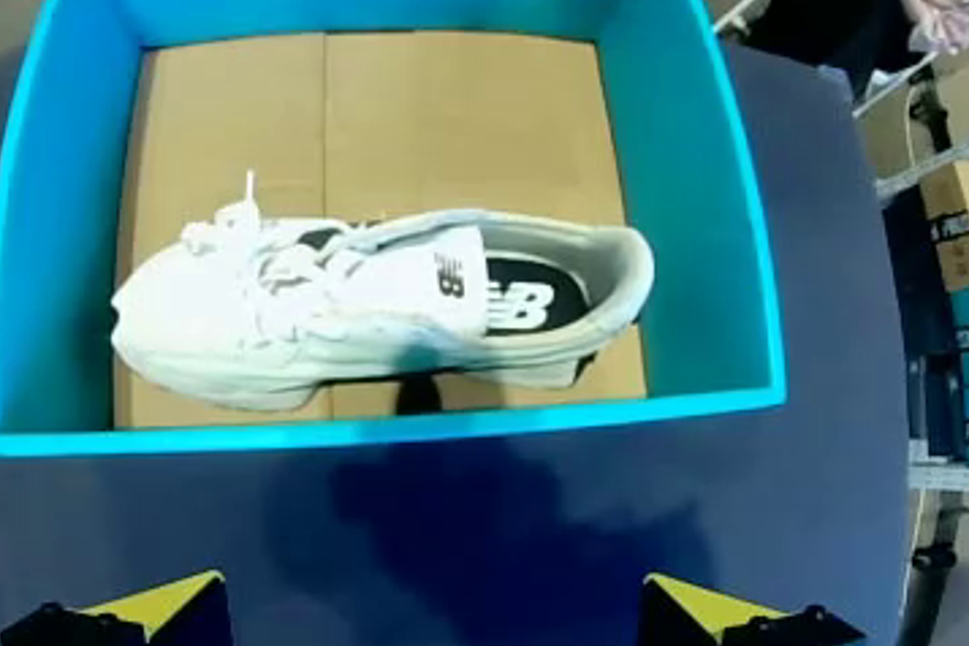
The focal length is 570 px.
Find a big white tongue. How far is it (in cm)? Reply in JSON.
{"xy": [432, 278], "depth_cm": 25.6}
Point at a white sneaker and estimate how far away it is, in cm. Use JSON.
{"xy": [251, 313], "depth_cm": 26.0}
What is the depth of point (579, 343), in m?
0.28
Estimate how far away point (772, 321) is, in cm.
24.6
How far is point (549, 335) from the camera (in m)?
0.28
